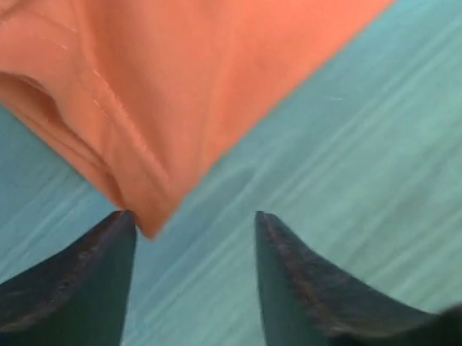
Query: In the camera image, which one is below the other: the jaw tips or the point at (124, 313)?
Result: the point at (124, 313)
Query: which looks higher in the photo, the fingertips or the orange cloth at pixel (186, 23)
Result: the orange cloth at pixel (186, 23)
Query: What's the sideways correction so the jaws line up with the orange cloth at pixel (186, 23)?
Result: left by 2mm
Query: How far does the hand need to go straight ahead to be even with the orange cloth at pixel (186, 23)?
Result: approx. 48mm
